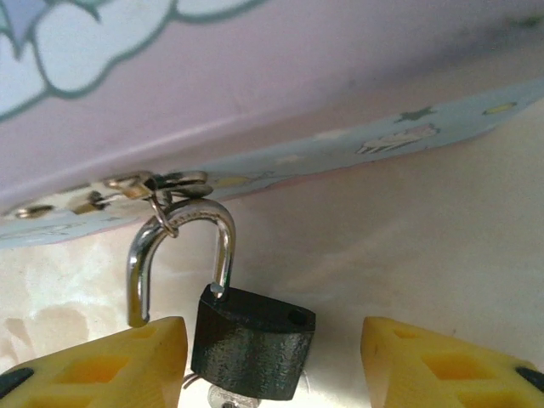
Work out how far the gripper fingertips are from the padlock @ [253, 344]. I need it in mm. ~9 millimeters
